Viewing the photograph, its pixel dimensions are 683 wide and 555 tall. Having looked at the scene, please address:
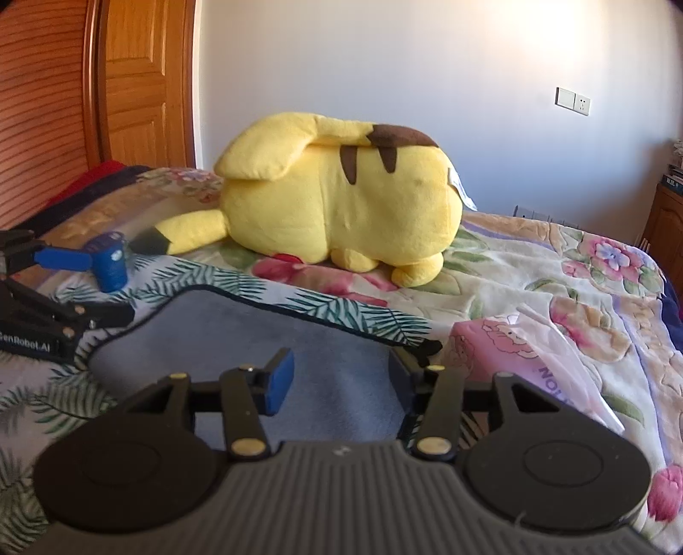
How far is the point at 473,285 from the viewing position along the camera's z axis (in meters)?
0.438

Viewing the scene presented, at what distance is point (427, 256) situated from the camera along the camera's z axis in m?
0.427

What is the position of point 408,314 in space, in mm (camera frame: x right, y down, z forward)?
(73, 39, 350)

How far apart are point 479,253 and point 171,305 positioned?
1.590ft

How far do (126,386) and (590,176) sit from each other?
162.1 centimetres

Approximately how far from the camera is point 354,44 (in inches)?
43.32

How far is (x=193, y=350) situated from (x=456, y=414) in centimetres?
26.5

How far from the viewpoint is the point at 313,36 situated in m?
1.121

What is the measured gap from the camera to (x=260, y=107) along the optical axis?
1.382 metres

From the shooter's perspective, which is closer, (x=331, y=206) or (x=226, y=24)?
(x=331, y=206)

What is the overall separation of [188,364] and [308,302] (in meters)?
0.155

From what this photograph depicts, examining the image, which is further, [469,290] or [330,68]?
[330,68]

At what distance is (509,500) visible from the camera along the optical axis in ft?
0.124

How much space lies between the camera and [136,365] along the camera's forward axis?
0.757ft

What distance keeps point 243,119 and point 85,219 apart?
1192mm

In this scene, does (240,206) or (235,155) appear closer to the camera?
(235,155)

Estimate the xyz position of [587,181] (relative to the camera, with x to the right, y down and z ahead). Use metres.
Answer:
(1.092, -0.439, 1.051)

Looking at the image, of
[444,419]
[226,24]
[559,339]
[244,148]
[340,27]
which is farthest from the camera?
[226,24]

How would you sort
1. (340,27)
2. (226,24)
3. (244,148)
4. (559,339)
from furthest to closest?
(226,24), (340,27), (244,148), (559,339)

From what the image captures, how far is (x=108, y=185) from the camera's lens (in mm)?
603

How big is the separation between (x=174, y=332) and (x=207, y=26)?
1.775 meters

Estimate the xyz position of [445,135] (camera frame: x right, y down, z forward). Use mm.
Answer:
(434, -621, 1208)

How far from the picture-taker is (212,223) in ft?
1.459
